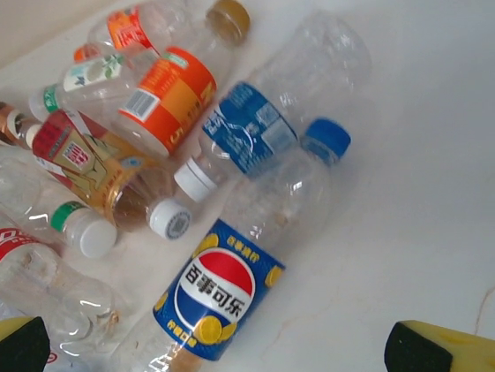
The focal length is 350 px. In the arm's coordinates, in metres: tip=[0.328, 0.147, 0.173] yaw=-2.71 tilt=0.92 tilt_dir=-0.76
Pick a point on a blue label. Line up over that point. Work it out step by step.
Blue label: at (215, 301)
Where the gripper would land: (320, 341)
Offset right in the picture ≈ -0.050 m
Offset up in the picture ≈ 0.022 m
Picture right, in the arm's axes = (cos(yaw), sin(yaw)) = (cos(-2.71), sin(-2.71)) = (-0.908, -0.418)
Picture up, in the arm's axes = (-sin(yaw), cos(yaw)) = (0.418, -0.908)
Move = offset right · picture right + offset up · picture up = -0.050 · (-0.908, -0.418) + 0.022 · (0.418, -0.908) = (0.055, 0.001) m
Target = tip + move = (0.328, 0.147) + (0.055, 0.001) = (0.383, 0.148) m
Length of the move = √(0.055² + 0.001²) = 0.055 m
Already lined up (within 0.02 m)? 0.055 ≥ 0.02, so no
